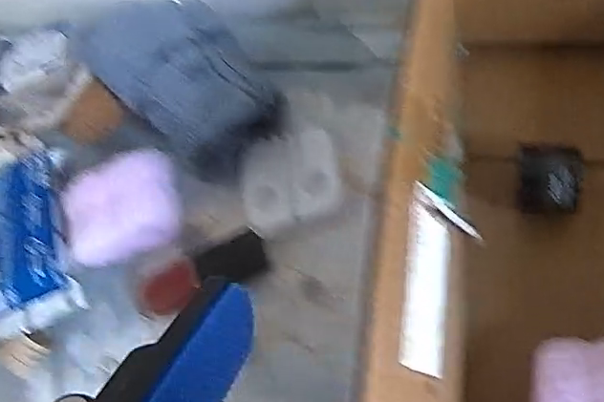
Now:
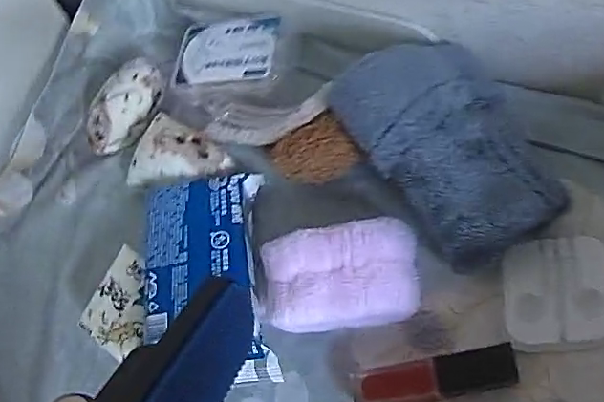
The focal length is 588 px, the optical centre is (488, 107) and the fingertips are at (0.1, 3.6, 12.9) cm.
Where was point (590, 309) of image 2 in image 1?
[316, 189]
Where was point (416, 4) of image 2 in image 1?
out of view
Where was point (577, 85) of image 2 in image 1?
[293, 6]
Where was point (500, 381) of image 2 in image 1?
[256, 270]
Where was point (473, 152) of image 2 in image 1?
[195, 74]
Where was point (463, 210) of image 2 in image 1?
[189, 122]
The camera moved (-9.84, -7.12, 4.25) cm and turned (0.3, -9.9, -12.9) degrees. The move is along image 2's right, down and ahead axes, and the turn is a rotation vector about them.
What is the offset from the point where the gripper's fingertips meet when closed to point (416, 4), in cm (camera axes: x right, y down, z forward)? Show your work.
In image 1: out of view, so can't triangulate
Depth ≈ 33.7 cm
Right of the camera = (x - centre x) · depth / focal length = (416 - 488) · 33.7 / 588 = -4.1 cm
Down from the camera = (y - centre y) · depth / focal length = (4 - 107) · 33.7 / 588 = -5.9 cm
From the fingertips = (right, down, depth) - fingertips = (-4.1, -5.9, 33.7) - (0.1, 3.6, 12.9) = (-4.2, -9.5, 20.8) cm
Between the fingers? no
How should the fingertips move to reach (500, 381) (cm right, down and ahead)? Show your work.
In image 1: (256, 270)
Lens distortion: too large to triangulate
Depth ≈ 25.6 cm
Right of the camera ≈ 0.5 cm
Down from the camera ≈ 12.9 cm
From the fingertips = (right, down, depth) - fingertips = (0.5, 12.9, 25.6) - (0.1, 3.6, 12.9) = (0.4, 9.3, 12.7) cm
Between the fingers? no
